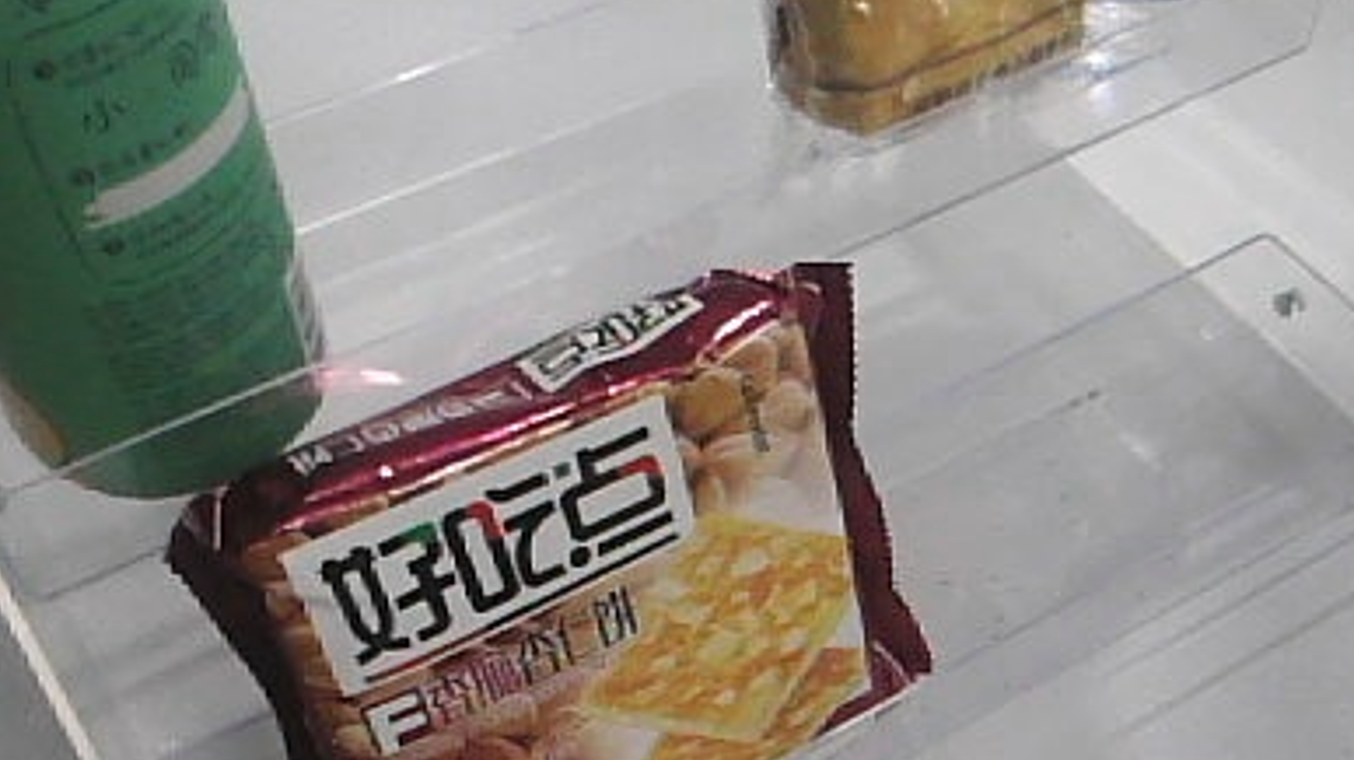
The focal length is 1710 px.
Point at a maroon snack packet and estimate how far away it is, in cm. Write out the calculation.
Position in the image: (551, 597)
Opposite edges: (286, 736), (858, 450)
Apparent span = √((858 − 286)² + (736 − 450)²) = 640 px
True span ≈ 13.5 cm
Distance from the camera = focal length × true span / apparent span = 1710 × 13.5 / 640 = 36.1 cm
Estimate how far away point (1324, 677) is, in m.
0.45
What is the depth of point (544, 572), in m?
0.35
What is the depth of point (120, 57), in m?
0.28
